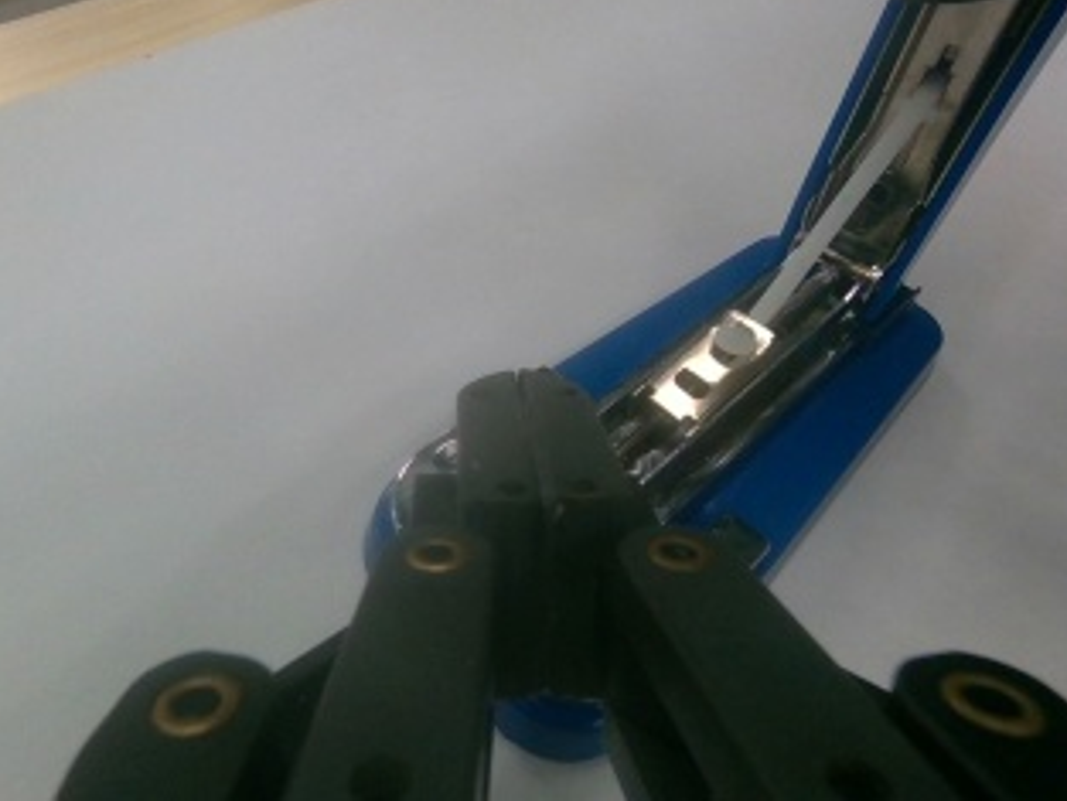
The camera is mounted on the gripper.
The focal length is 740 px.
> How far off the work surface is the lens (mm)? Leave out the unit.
126
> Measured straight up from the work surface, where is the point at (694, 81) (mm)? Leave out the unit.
0
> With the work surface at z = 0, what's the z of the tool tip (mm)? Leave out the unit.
33
